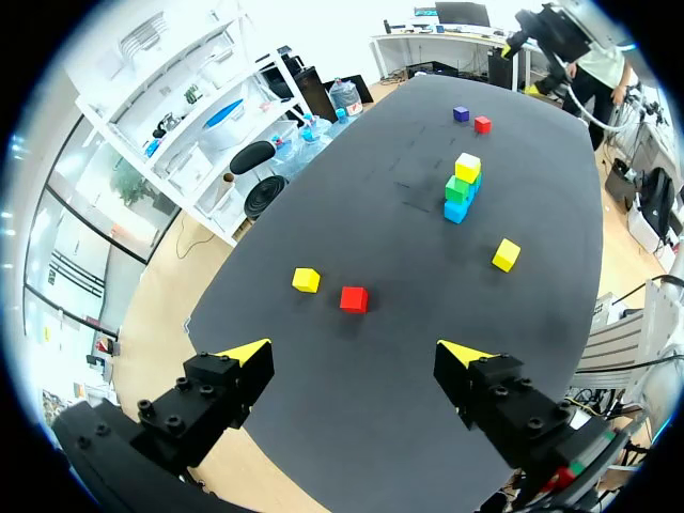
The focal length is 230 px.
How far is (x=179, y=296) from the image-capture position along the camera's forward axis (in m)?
1.66

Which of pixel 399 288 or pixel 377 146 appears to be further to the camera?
pixel 377 146

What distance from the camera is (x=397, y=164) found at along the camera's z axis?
43.4 cm

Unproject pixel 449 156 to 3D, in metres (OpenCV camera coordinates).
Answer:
(0.202, -0.219, 0.402)

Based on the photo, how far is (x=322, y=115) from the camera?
1.75 metres

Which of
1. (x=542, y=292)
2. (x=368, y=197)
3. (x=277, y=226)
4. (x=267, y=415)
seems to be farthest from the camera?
(x=277, y=226)

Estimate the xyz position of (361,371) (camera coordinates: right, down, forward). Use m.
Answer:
(0.013, 0.153, 0.286)

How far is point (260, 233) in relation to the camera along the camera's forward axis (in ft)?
1.53

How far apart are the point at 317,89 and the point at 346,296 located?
2.00m

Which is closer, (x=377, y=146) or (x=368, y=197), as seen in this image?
(x=368, y=197)

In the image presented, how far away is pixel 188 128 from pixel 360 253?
5.716ft

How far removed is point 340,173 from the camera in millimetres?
471

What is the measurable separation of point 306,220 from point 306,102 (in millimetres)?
1721

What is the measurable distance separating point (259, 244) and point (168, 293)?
2.19 meters

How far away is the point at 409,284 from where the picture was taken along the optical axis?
0.32 meters

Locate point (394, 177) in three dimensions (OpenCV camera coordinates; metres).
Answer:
(0.083, -0.165, 0.418)

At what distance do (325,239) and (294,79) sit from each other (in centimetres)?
176.7

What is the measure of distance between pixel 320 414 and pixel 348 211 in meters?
0.35

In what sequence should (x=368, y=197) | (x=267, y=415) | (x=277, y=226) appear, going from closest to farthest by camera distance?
(x=267, y=415) < (x=368, y=197) < (x=277, y=226)

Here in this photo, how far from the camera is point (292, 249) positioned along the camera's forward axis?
41.7cm

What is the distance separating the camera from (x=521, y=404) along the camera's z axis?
0.04m

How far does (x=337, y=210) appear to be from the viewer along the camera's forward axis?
42.5cm

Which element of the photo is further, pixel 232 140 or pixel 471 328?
pixel 232 140
